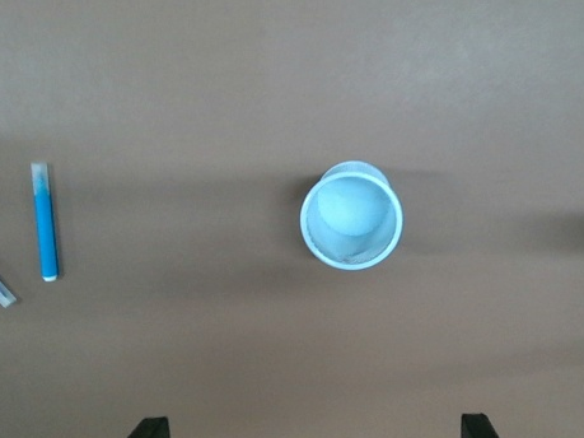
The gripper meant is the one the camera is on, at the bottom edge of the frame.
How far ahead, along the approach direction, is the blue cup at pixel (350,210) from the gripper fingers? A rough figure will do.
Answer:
approx. 37 centimetres
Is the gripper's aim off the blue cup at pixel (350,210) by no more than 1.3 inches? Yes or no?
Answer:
no
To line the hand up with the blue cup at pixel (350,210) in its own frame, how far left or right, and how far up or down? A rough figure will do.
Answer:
right by 2 centimetres; up by 5 centimetres
